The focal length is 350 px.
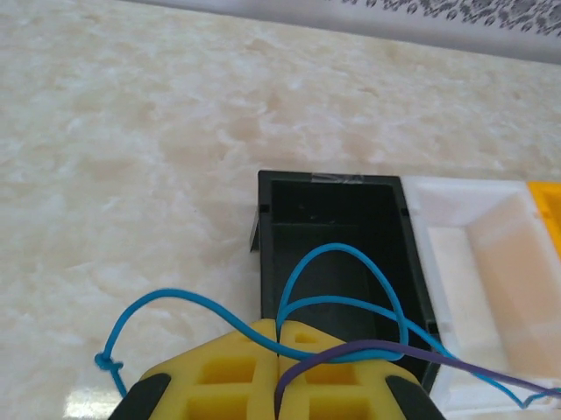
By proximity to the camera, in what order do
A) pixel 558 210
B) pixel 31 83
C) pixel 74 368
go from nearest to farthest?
1. pixel 74 368
2. pixel 558 210
3. pixel 31 83

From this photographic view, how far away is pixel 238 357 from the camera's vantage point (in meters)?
0.072

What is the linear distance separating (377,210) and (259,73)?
0.235 metres

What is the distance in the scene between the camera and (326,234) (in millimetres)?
339

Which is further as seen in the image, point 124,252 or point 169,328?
point 124,252

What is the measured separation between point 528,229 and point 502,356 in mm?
117

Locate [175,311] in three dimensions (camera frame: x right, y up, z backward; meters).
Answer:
(-0.083, -0.083, -0.287)

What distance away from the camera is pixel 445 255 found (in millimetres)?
348

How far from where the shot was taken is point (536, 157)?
0.436 meters

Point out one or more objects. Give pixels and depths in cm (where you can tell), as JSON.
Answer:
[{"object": "black box", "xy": [333, 188], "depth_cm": 28.9}, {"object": "blue wire", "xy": [345, 248]}, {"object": "purple wire", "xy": [375, 344]}]

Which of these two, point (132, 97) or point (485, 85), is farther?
point (485, 85)

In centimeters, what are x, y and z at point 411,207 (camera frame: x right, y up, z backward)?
(10.9, 0.4, -27.5)

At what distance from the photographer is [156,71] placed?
40.8cm

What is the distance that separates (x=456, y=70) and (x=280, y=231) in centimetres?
37.6

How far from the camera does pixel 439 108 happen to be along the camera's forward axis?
45.0cm

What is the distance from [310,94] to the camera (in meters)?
0.427

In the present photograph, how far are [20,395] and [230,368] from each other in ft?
0.865

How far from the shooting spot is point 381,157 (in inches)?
15.66
